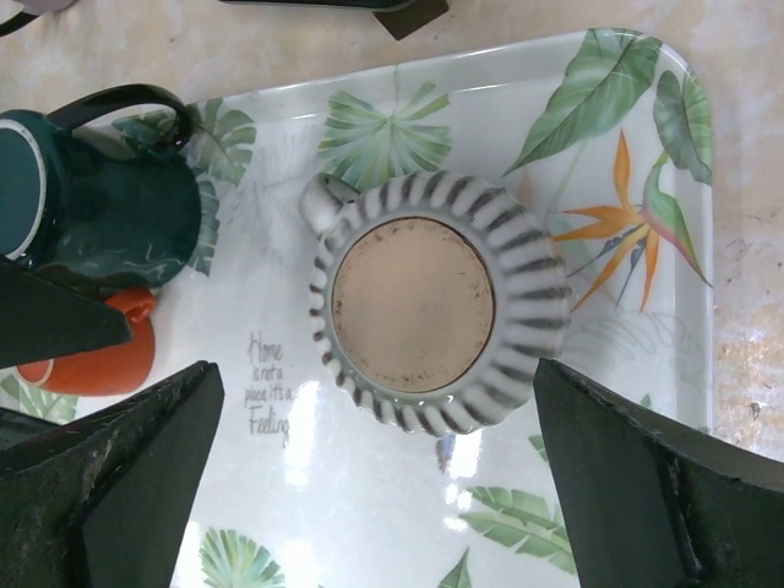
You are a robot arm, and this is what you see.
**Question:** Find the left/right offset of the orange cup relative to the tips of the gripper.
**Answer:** Left: 16 centimetres

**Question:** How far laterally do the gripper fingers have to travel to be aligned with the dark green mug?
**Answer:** Left: 14 centimetres

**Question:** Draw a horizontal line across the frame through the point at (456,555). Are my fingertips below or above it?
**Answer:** Above

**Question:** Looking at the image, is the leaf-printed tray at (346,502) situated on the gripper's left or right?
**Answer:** Left

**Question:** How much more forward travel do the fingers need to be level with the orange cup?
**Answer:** 8 centimetres

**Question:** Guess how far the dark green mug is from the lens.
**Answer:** 24 centimetres

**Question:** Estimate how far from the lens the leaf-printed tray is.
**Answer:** 28 centimetres

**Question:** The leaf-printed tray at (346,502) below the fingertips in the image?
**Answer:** Yes

